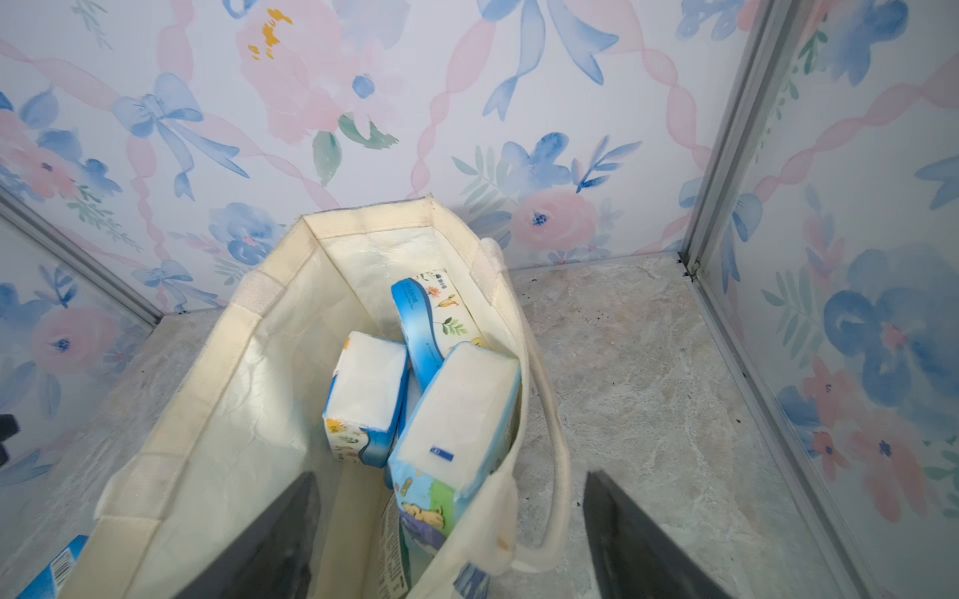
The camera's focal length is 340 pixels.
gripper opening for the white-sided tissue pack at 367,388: 6.9 centimeters
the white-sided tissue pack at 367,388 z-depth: 32.6 centimeters
